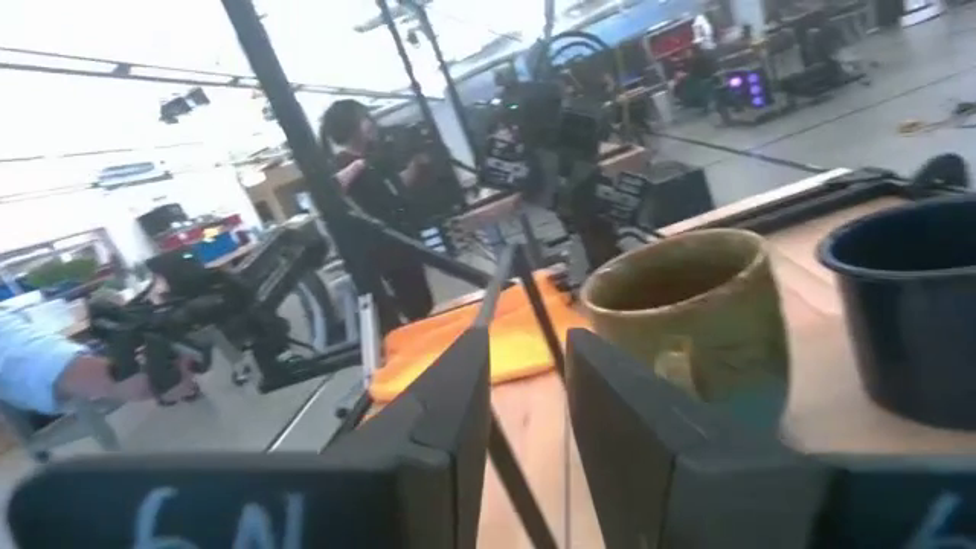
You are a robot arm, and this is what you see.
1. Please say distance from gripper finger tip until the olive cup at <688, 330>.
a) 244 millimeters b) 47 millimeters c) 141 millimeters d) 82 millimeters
c)
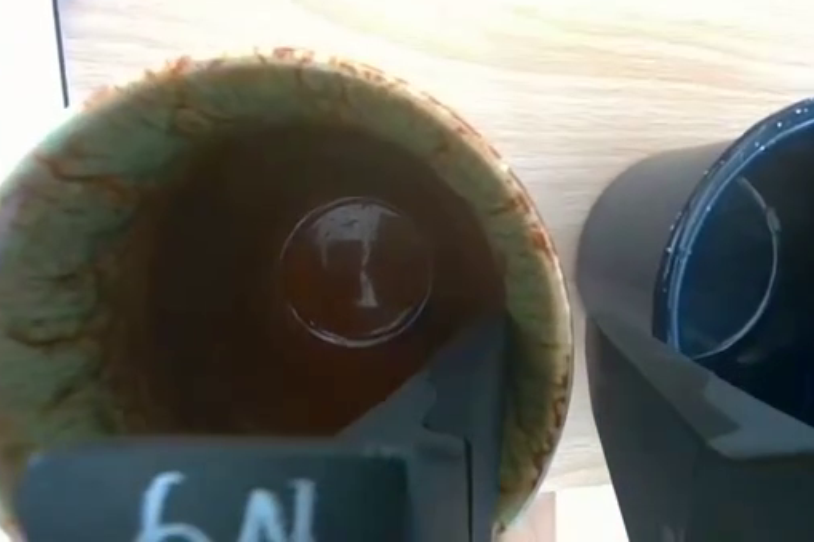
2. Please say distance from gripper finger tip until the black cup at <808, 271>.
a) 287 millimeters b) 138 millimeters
b)
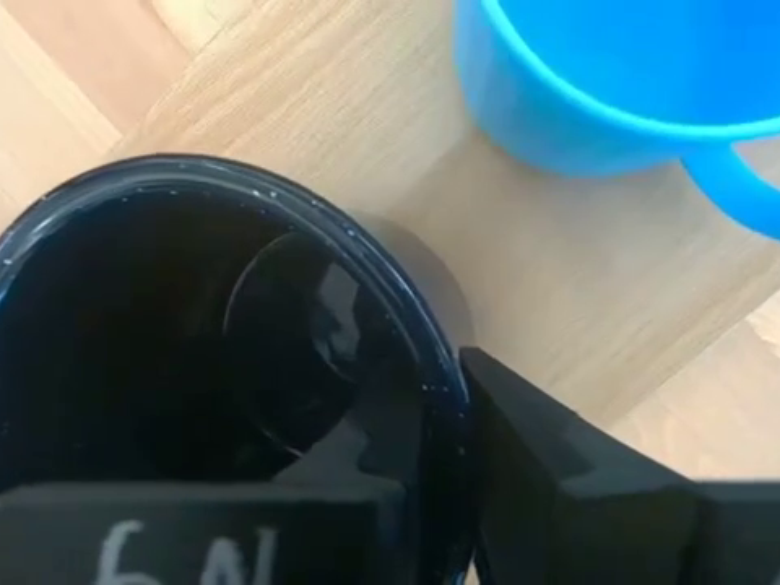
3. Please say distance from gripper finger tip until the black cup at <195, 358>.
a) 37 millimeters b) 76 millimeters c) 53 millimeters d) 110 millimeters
b)
